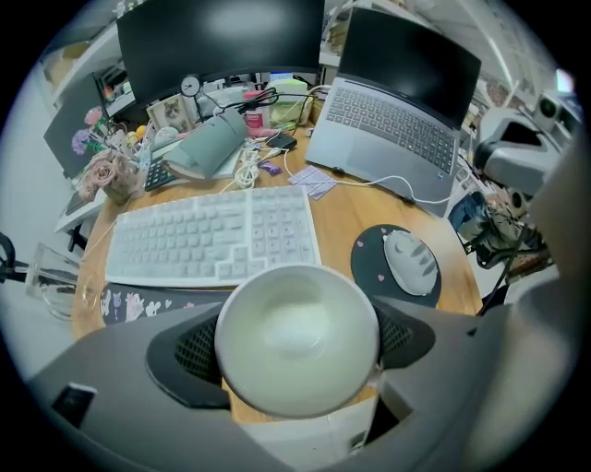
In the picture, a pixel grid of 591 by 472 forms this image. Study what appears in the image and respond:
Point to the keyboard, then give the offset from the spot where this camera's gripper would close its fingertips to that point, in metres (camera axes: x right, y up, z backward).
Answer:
[212, 240], offset (-0.122, 0.043, -0.063)

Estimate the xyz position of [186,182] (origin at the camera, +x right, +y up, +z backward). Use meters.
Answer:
(-0.241, 0.111, -0.249)

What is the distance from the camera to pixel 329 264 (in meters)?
0.196

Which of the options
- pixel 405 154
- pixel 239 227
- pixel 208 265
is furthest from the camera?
pixel 405 154

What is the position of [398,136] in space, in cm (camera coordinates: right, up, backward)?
(23.7, 22.5, -24.5)

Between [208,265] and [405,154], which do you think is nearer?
[208,265]

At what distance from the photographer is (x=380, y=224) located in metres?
0.231

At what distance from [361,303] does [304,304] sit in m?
0.043

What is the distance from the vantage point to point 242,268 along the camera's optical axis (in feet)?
0.531

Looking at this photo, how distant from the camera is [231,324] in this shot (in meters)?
0.079

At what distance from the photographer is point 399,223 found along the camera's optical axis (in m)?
0.246

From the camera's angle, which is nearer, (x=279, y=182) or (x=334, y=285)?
(x=334, y=285)

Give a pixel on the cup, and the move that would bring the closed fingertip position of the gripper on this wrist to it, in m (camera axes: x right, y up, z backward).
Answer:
(297, 336), offset (-0.007, -0.031, 0.013)

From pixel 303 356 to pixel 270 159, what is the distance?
354 mm

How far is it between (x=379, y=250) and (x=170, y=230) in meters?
0.330

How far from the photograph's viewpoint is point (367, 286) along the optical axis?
0.580ft

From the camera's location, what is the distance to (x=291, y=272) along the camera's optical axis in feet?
0.319

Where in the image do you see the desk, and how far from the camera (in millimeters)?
(342, 217), 240 millimeters

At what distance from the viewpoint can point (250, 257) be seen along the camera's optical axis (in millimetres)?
169

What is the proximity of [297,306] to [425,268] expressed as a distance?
0.644 ft
